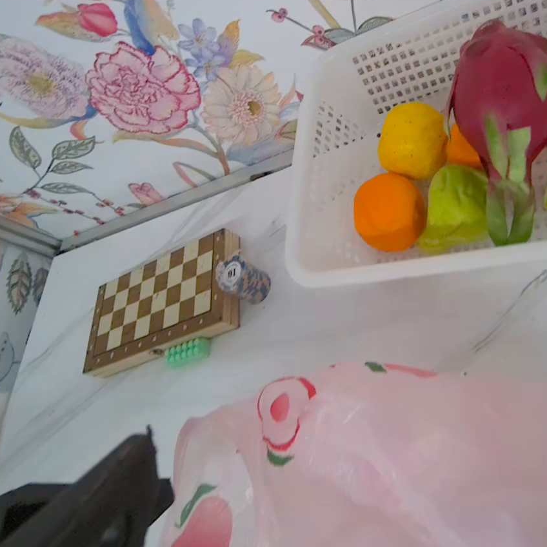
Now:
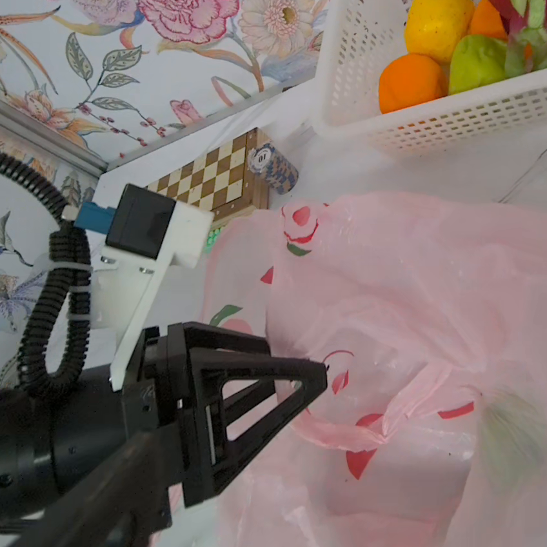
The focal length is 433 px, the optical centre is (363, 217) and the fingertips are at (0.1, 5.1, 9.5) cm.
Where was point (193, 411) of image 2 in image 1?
out of view
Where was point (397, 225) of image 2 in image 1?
[391, 423]
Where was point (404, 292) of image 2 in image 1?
[404, 521]
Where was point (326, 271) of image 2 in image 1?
[312, 482]
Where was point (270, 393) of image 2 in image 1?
out of view
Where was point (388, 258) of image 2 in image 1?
[384, 471]
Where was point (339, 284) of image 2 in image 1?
[329, 509]
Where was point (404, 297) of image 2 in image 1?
[405, 528]
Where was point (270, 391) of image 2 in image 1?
out of view
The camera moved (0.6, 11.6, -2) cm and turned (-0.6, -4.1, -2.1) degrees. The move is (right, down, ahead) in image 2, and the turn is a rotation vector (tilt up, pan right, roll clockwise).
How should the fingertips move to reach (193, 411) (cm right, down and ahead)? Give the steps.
Match in image 1: out of view, so can't triangulate
Depth by eye ≈ 20.1 cm
Right of the camera ≈ -7.9 cm
Down from the camera ≈ 8.4 cm
Offset = (right, down, depth) - fingertips = (-7.9, 8.4, 20.1) - (0.1, 5.1, 9.5) = (-8.0, 3.3, 10.6) cm
If I closed now, would that point be between the fingertips? no
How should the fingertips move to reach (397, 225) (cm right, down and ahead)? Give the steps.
Match in image 1: (391, 423)
Lens distortion: small
With the camera's turn undone = (391, 423) rotated by (0.6, 4.1, 2.1) degrees = (415, 420)
Disparity in y = 420 - 225 = 195 px
Pixels from centre = 420 - 217 = 203 px
Depth = (focal length × move down - pixels from centre × move ahead) / disparity = (433 × 11.6 - 203 × (-2)) / 195 = (5022.8 - (-406)) / 195 = 5428.8 / 195 = 27.8 cm
Right of the camera = (x - centre x) × depth / focal length = (397 - 363) × 27.8 / 433 = 2.2 cm
Down from the camera = (y - centre y) × depth / focal length = (225 - 217) × 27.8 / 433 = 0.5 cm
Offset = (right, down, depth) - fingertips = (2.2, 0.5, 27.8) - (0.1, 5.1, 9.5) = (2.1, -4.6, 18.3) cm
If I closed now, would that point be between the fingertips? no
